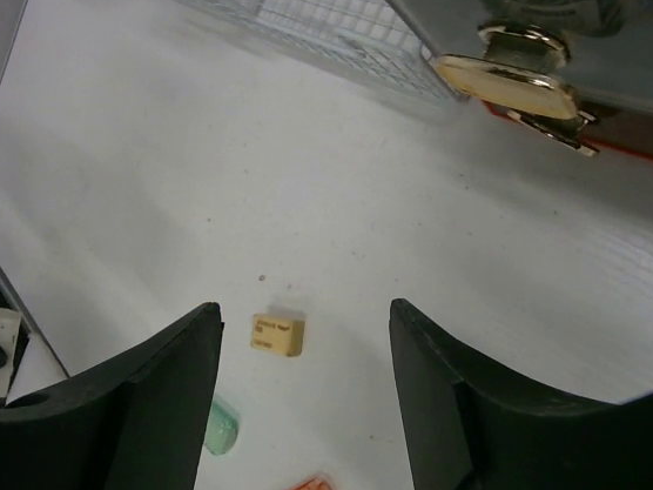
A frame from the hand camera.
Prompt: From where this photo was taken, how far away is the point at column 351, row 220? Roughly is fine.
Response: 28 centimetres

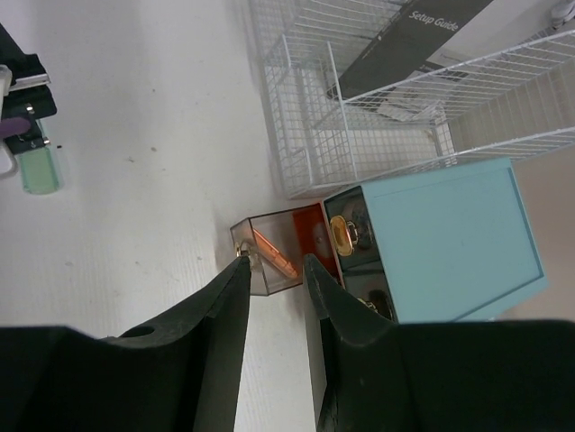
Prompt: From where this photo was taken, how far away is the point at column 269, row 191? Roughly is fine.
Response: 44 centimetres

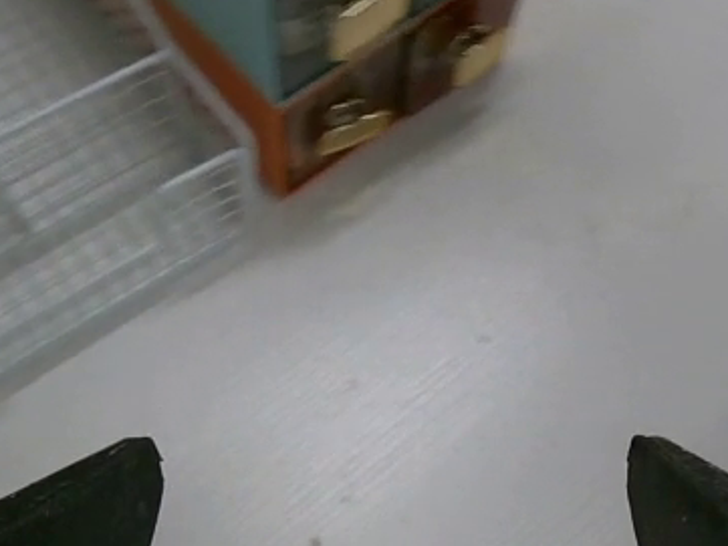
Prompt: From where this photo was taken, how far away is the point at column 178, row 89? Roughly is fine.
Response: 42 centimetres

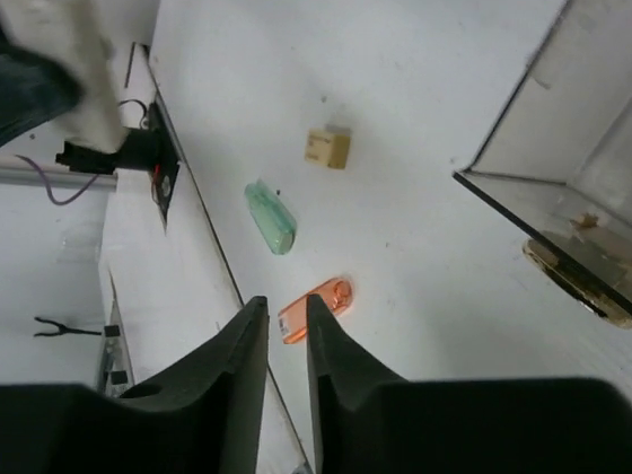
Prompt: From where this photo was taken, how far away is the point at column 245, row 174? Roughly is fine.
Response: 43 centimetres

